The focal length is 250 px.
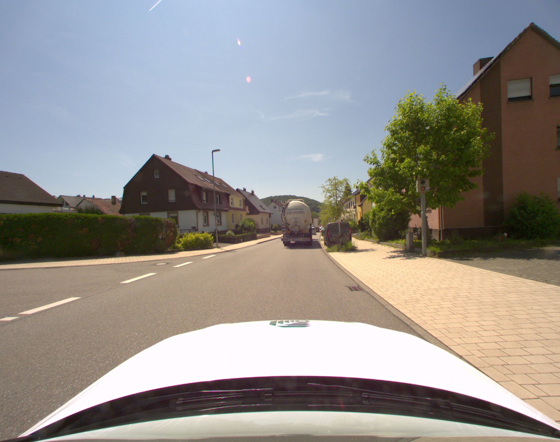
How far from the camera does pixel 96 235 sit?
14.0 meters

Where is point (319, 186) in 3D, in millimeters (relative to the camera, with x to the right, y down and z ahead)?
(2592, -2155, 15854)

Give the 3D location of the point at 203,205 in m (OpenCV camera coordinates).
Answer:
(-8.66, -1.71, 28.16)

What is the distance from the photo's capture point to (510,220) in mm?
12586

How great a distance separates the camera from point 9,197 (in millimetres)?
25215

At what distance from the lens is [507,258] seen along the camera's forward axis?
330 inches

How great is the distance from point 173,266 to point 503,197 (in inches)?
679

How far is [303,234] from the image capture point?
19.8 meters

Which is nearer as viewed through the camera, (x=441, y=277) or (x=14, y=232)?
(x=441, y=277)

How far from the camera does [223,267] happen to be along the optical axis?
10076 mm

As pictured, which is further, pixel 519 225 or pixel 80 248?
pixel 80 248

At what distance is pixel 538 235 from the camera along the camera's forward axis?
37.9 ft

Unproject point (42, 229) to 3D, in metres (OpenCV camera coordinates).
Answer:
(-12.04, 0.43, 12.76)

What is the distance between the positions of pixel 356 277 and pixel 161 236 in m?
13.4

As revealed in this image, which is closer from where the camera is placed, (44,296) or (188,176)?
(44,296)

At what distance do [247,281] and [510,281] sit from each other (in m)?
6.53

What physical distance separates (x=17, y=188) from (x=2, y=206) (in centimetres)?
394

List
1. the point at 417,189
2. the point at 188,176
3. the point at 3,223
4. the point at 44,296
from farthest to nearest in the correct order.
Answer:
1. the point at 188,176
2. the point at 3,223
3. the point at 417,189
4. the point at 44,296

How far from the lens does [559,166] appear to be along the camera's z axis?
12742 mm

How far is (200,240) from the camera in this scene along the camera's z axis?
19.3 meters

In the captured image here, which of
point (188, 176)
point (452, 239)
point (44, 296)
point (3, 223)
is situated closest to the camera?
point (44, 296)

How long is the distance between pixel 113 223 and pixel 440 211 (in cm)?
1891

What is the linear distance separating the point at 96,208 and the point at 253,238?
22409mm
